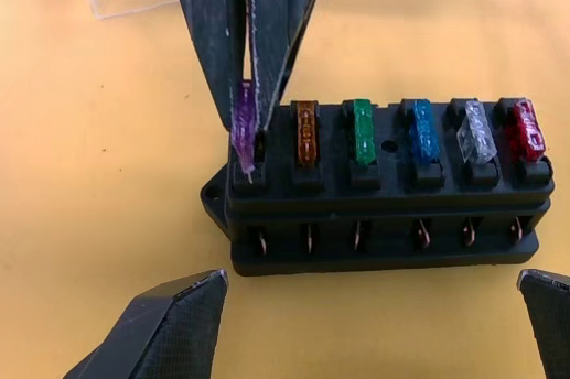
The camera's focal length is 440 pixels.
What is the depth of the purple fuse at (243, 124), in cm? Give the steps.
Actual span ≈ 2.0 cm
Edge pixels: (242, 168), (245, 80)
Span in pixels = √((245 - 242)² + (168 - 80)²) = 88 px
Distance from the camera = focal length × actual span / span in pixels = 440 × 2.0 / 88 = 10.0 cm
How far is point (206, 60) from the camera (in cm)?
9.5
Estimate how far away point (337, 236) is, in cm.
12.5
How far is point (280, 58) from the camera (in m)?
0.095
